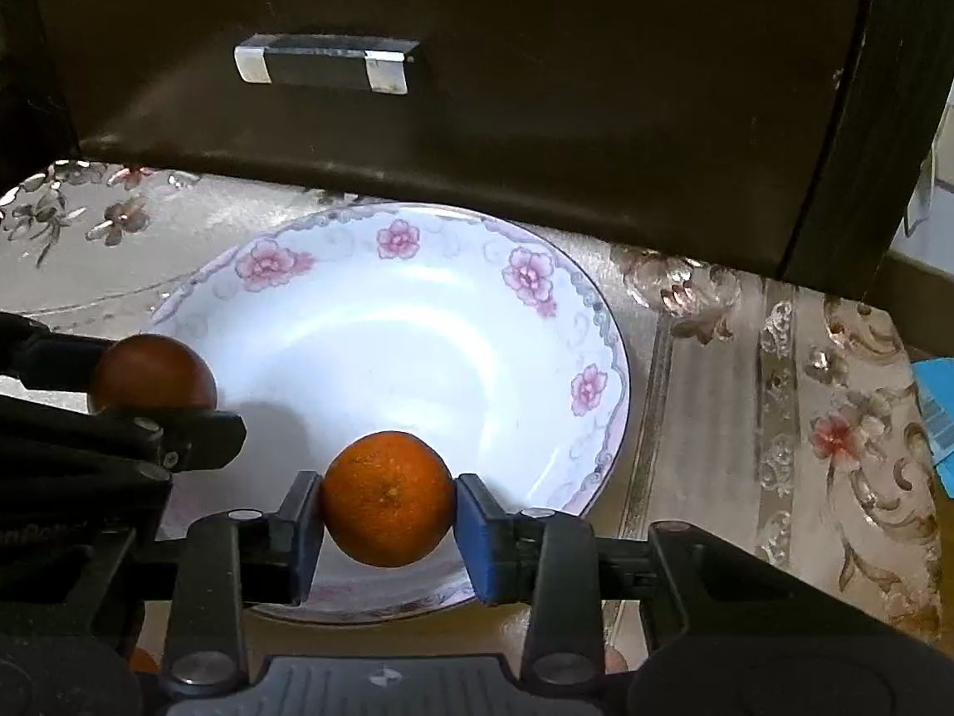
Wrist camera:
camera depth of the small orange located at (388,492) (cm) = 13
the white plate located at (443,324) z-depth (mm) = 246
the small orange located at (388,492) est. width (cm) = 3
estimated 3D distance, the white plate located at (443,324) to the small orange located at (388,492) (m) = 0.12
